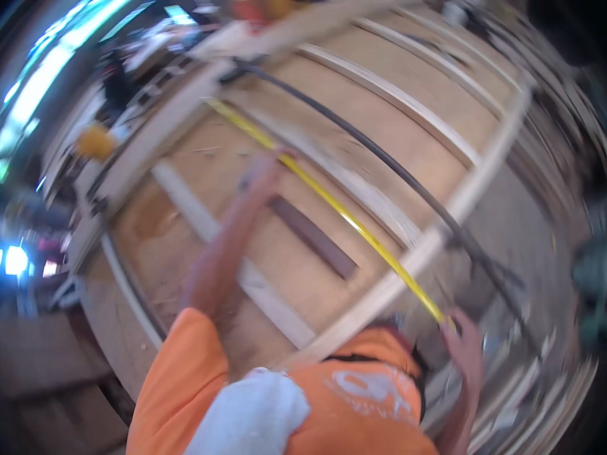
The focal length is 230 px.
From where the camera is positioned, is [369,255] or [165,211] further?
[165,211]

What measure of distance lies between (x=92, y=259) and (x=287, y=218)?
74.8 centimetres

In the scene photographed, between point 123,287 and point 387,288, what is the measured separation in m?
0.633

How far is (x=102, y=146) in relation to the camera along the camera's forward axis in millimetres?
715

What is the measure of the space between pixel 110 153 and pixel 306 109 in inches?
34.30

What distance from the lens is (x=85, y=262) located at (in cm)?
58.0

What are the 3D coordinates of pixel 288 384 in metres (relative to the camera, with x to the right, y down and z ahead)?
(-0.013, 0.158, 0.197)

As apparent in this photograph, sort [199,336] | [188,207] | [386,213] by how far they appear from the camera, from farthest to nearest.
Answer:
[188,207] → [386,213] → [199,336]

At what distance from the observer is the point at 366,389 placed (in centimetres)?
29.0

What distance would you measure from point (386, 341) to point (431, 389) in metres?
0.986

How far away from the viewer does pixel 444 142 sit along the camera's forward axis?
0.491m

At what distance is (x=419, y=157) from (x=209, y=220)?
523 mm

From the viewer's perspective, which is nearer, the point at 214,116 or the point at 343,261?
the point at 343,261

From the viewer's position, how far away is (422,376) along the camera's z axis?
422mm

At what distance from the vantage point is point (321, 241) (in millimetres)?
459

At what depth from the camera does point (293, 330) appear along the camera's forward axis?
0.416 m

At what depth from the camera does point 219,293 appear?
36.7cm

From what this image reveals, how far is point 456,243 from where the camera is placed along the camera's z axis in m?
0.404

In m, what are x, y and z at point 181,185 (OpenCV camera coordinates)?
(-0.314, -0.113, 0.538)

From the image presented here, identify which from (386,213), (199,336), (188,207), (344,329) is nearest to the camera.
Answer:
(199,336)

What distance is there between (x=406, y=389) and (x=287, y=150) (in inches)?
22.29

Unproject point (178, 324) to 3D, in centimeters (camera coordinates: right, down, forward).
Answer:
(-17.2, 13.3, 26.8)

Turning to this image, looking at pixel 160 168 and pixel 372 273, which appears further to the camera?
pixel 160 168
